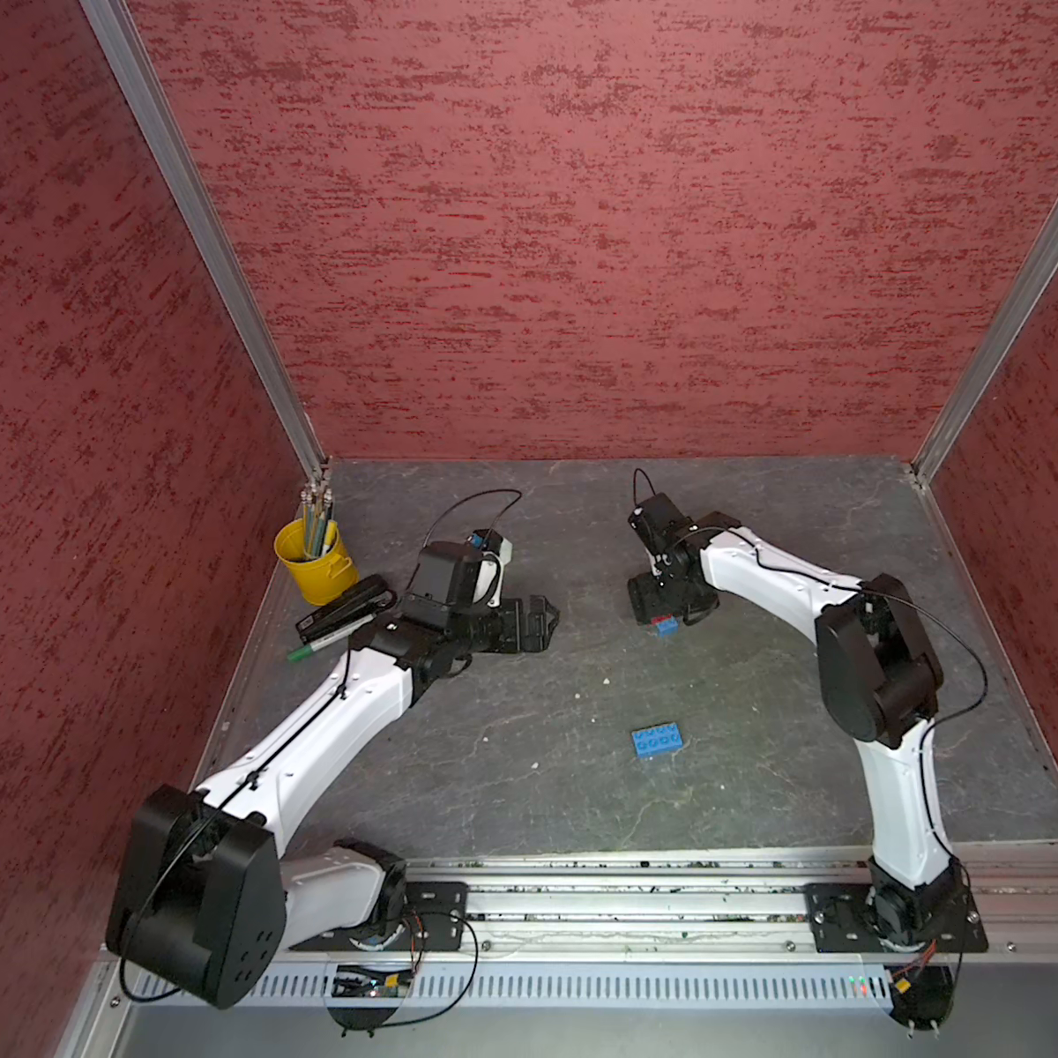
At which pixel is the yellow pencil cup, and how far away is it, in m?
(321, 579), 0.982 m
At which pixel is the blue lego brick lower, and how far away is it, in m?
(662, 738), 0.881 m
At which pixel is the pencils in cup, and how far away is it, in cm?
(319, 524), 95.5 cm
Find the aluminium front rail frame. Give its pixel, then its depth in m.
(568, 954), 0.736 m
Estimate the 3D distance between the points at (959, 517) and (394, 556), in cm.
102.7
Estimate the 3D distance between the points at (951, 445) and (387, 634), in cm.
108.3
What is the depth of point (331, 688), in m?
0.53
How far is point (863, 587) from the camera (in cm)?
58.4
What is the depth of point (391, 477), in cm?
121.3
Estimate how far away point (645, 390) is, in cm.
112.8
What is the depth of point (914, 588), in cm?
106.0
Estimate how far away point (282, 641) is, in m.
1.01
